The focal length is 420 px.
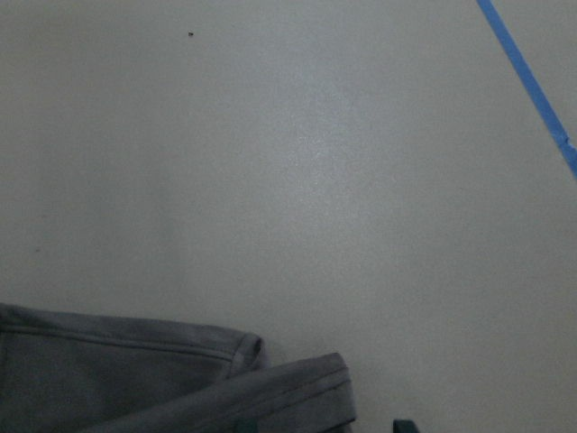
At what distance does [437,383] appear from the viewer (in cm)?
21.5

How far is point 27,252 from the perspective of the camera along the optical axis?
0.789 ft

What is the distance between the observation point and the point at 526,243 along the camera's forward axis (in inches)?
9.53

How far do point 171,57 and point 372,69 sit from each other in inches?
5.53

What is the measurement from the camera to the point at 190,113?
0.275 meters

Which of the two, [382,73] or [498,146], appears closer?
[498,146]

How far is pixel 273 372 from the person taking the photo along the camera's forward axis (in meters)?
0.206

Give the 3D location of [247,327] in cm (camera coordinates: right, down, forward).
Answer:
(-2.3, 6.1, 22.6)

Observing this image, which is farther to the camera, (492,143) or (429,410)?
(492,143)

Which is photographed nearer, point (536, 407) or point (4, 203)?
point (536, 407)

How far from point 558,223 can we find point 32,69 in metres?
0.356

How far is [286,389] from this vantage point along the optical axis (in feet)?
0.669

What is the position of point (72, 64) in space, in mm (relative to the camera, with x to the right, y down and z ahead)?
(-151, -105, 290)

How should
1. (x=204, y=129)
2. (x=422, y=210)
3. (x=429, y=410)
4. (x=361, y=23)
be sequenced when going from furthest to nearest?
(x=361, y=23) > (x=204, y=129) > (x=422, y=210) > (x=429, y=410)

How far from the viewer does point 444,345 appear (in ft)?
0.726

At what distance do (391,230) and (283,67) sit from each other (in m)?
0.136

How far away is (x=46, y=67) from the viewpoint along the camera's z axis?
0.289m

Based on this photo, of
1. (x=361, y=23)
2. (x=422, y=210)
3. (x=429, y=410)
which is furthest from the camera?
(x=361, y=23)

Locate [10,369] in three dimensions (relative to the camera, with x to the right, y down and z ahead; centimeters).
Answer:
(-14.5, 8.0, 21.5)

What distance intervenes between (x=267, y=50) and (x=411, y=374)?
0.746ft

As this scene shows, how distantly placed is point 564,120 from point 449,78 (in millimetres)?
79

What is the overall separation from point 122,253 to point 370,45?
0.217 m

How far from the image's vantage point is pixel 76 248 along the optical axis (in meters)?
0.241
